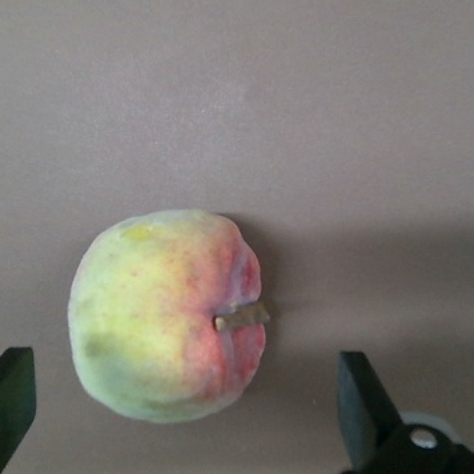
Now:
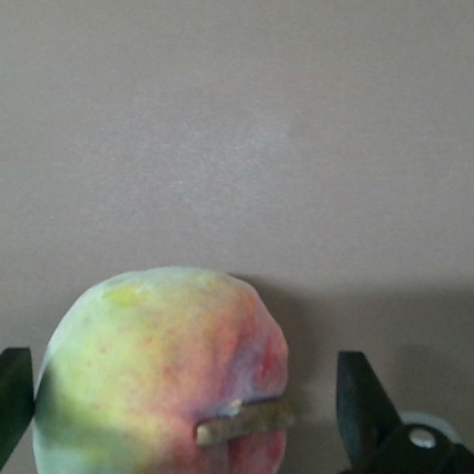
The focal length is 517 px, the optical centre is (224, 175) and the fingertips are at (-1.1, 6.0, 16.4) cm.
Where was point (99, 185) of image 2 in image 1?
[86, 149]
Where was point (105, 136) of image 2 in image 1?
[89, 106]
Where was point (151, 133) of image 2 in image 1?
[128, 102]
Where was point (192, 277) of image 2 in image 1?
[188, 214]
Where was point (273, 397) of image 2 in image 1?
[253, 302]
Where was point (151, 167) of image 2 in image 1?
[130, 130]
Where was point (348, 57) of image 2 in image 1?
[293, 28]
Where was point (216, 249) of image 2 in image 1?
[190, 197]
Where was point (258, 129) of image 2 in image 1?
[220, 94]
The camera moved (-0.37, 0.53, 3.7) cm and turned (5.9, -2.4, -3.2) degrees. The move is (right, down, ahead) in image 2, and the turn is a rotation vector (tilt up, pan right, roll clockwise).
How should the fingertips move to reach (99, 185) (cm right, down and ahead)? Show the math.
Match in image 1: (86, 149)
Lens distortion: small, but there's too little parallax to triangulate reliably
Depth ≈ 21.3 cm
Right of the camera = (x - centre x) * depth / focal length = (99 - 224) * 21.3 / 517 = -5.1 cm
Down from the camera = (y - centre y) * depth / focal length = (185 - 175) * 21.3 / 517 = 0.4 cm
From the fingertips = (right, down, depth) - fingertips = (-5.1, 0.4, 21.3) - (-1.1, 6.0, 16.4) = (-4.0, -5.6, 4.9) cm
If I closed now, would that point be between the fingertips? no
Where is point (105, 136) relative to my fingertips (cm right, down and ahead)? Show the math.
Match in image 1: (89, 106)
Lens distortion: small
Without the rotation = (89, 106) rotated by (-5.9, 2.4, 3.2) degrees = (116, 153)
Disparity in y = 153 - 136 = 17 px
Pixels from centre = 153 - 175 = -22 px
Depth = (focal length * move down - pixels from centre * move ahead) / disparity = (517 * 0.53 - (-22) * 3.7) / 17 = (274.01 - (-81.4)) / 17 = 355.41 / 17 = 20.9 cm
Right of the camera = (x - centre x) * depth / focal length = (105 - 224) * 20.9 / 517 = -4.8 cm
Down from the camera = (y - centre y) * depth / focal length = (136 - 175) * 20.9 / 517 = -1.6 cm
From the fingertips = (right, down, depth) - fingertips = (-4.8, -1.6, 20.9) - (-1.1, 6.0, 16.4) = (-3.7, -7.6, 4.5) cm
If I closed now, would that point be between the fingertips? no
